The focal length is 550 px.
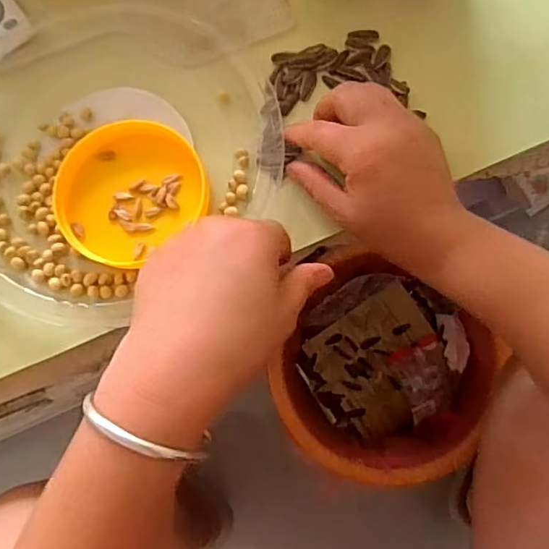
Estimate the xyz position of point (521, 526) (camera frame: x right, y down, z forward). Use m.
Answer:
(0.175, 0.175, 0.377)

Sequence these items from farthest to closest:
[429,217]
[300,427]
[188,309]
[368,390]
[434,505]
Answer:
[434,505] > [368,390] > [300,427] > [429,217] > [188,309]

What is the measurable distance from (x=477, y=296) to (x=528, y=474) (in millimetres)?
148

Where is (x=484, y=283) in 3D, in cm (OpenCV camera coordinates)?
(12.8, 0.5, 31.8)

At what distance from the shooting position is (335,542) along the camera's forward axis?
2.592ft

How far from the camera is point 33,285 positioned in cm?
38.5

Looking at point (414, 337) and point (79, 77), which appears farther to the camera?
point (414, 337)

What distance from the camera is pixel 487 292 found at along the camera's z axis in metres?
0.32

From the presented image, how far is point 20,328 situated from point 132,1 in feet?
0.84

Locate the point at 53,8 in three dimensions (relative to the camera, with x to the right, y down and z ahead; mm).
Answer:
(-164, -202, 424)

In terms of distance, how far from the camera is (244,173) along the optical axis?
383mm

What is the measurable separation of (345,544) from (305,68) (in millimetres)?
663

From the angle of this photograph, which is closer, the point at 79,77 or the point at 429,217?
the point at 429,217

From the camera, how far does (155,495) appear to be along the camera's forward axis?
0.882 ft

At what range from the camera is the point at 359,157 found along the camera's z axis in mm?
316

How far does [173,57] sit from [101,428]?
0.901ft

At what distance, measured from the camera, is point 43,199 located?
396mm

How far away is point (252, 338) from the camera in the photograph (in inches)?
10.40

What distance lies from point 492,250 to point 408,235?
5.1 cm

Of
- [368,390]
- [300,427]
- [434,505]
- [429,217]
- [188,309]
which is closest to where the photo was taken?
[188,309]

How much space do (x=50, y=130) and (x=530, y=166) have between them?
36.5 cm

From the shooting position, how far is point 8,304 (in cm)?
38.3

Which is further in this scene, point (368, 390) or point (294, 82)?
point (368, 390)
